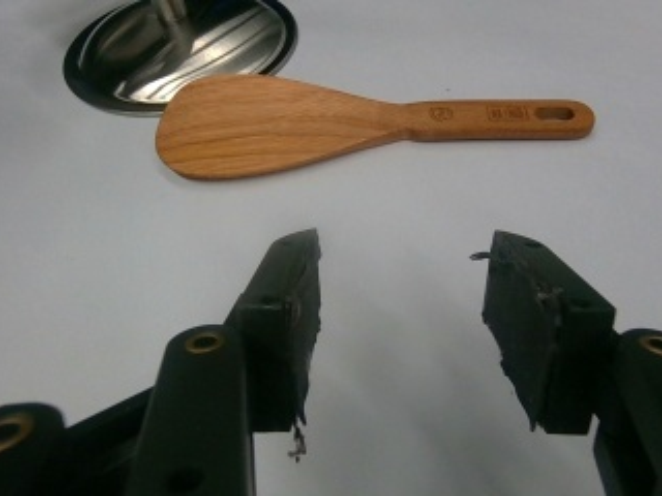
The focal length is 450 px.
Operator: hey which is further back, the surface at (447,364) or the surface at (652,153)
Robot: the surface at (652,153)
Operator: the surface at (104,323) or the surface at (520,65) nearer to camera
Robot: the surface at (104,323)
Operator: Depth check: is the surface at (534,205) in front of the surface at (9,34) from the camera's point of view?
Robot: yes
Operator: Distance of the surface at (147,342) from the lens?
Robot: 17.8 cm
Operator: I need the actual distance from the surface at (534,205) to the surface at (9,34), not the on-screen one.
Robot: 36.2 cm
